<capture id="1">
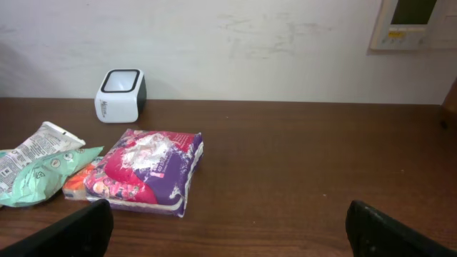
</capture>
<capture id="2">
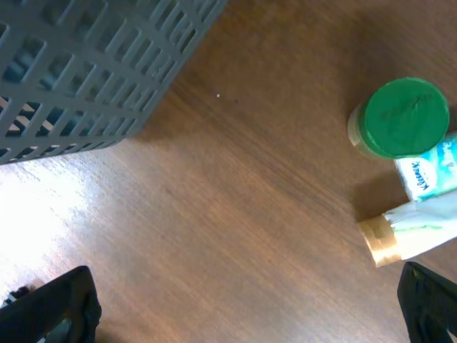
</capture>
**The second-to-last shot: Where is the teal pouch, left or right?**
left

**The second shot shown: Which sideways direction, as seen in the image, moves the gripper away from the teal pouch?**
left

